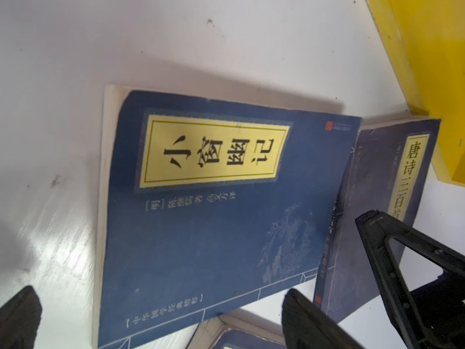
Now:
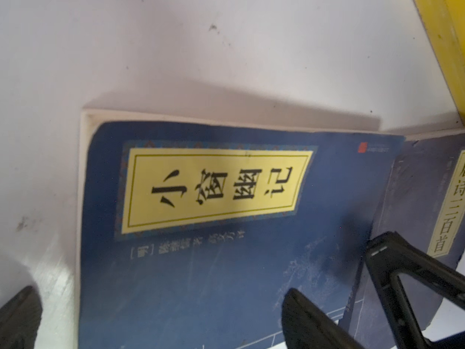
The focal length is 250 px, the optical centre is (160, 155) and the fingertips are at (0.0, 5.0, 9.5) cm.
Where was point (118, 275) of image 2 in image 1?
[135, 225]
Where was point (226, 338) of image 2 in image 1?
[220, 289]
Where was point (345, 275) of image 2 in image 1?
[317, 239]
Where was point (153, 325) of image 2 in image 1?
[160, 270]
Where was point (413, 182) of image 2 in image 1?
[371, 164]
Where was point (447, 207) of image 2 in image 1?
[399, 184]
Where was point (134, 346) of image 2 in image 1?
[146, 290]
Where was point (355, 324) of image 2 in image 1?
[329, 288]
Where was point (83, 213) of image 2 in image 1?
[111, 168]
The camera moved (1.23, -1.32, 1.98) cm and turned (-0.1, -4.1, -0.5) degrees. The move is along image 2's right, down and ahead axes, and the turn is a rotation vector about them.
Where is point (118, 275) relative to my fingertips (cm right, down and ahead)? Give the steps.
In image 1: (135, 225)
Lens distortion: small
Corrected for the turn = (135, 225) rotated by (0.1, 4.1, 0.5) degrees = (152, 224)
Shift in y = 224 − 275 = -51 px
Pixels from centre = 224 − 155 = 69 px
Depth = (focal length × move down − pixels from centre × move ahead) / shift = (250 × (-1.32) − 69 × 1.98) / (-51) = (-330 − 136.62) / (-51) = -466.62 / (-51) = 9.1 cm
Right of the camera ≈ -1.5 cm
Down from the camera ≈ 4.1 cm
Offset = (right, down, depth) − fingertips = (-1.5, 4.1, 9.1) − (0.0, 5.0, 9.5) = (-1.5, -0.9, -0.4) cm
Between the fingers? maybe
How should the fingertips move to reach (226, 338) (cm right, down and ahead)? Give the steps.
In image 1: (220, 289)
Lens distortion: small
Corrected for the turn = (220, 289) rotated by (0.1, 4.1, 0.5) degrees = (238, 292)
Shift in y = 292 − 338 = -46 px
Pixels from centre = 292 − 155 = 137 px
Depth = (focal length × move down − pixels from centre × move ahead) / shift = (250 × (-1.32) − 137 × 1.98) / (-46) = (-330 − 271.26) / (-46) = -601.26 / (-46) = 13.1 cm
Right of the camera ≈ 3.5 cm
Down from the camera ≈ 8.9 cm
Offset = (right, down, depth) − fingertips = (3.5, 8.9, 13.1) − (0.0, 5.0, 9.5) = (3.5, 3.9, 3.6) cm
Between the fingers? no
